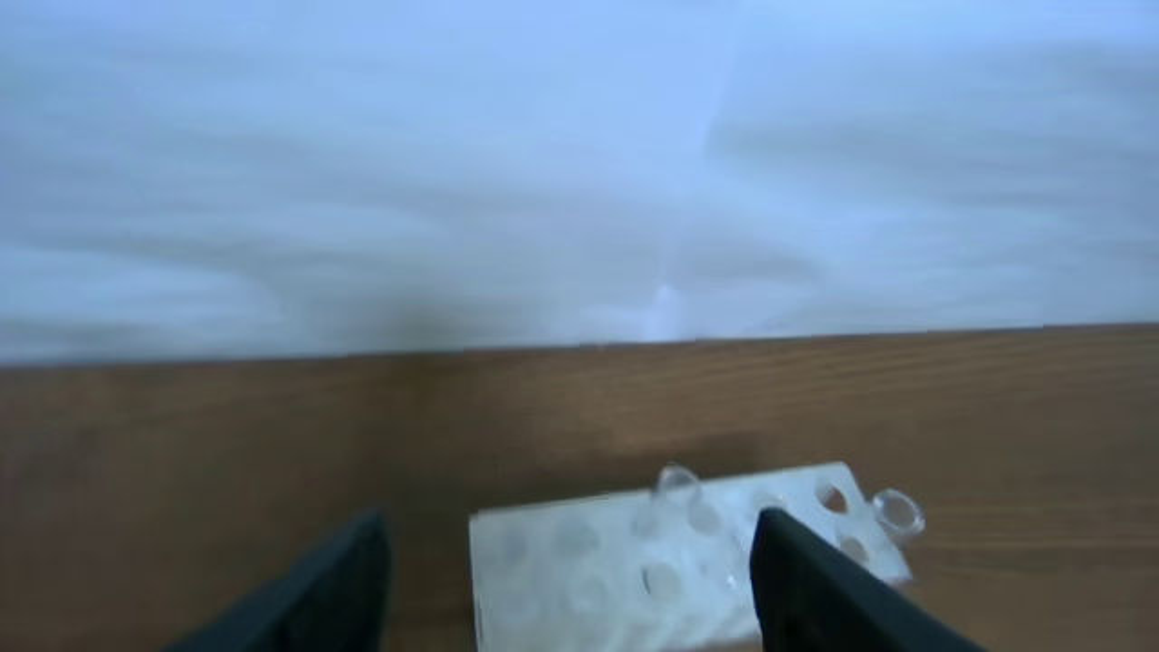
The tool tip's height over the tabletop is 23.9 cm.
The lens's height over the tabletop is 33.6 cm.
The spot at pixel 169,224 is 12.1 cm above the tabletop.
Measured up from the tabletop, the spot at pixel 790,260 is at 8.1 cm.
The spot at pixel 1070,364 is 0.0 cm above the tabletop.
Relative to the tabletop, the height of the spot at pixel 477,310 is 4.4 cm.
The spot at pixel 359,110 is 18.6 cm above the tabletop.
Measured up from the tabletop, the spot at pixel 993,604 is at 0.0 cm.
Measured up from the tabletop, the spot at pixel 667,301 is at 4.6 cm.
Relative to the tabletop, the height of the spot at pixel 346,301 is 5.6 cm.
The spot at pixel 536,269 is 8.0 cm above the tabletop.
